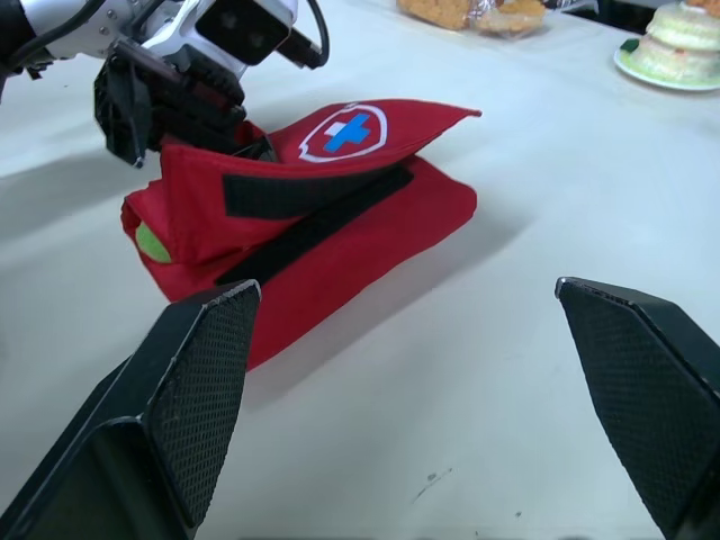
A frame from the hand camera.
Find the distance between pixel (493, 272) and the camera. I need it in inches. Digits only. 10.7
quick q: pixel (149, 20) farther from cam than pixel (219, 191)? yes
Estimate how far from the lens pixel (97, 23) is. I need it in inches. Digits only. 10.8
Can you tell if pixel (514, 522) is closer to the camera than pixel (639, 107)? yes
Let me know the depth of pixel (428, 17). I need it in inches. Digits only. 22.6
